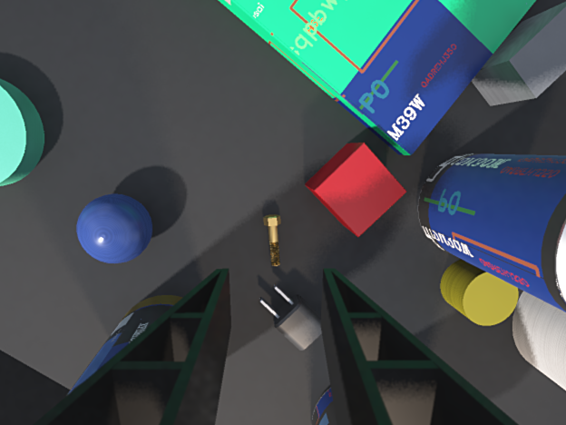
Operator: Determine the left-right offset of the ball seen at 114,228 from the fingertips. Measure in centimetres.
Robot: Left by 9 centimetres
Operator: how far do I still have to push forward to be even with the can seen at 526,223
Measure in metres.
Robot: 0.05 metres
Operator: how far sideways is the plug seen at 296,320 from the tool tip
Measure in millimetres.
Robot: Right by 12 millimetres
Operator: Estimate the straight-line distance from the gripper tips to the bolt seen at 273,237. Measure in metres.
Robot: 0.14 metres
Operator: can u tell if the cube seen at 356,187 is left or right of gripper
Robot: Right
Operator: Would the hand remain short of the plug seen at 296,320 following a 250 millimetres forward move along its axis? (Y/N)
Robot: N
